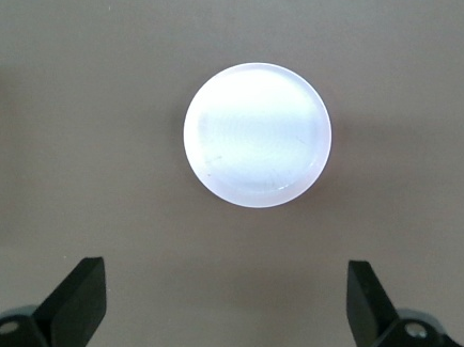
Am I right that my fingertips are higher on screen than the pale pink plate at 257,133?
no
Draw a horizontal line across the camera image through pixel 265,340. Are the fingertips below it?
no
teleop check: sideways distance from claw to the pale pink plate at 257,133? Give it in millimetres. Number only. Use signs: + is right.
+14
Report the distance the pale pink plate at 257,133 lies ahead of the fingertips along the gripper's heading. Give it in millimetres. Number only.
371
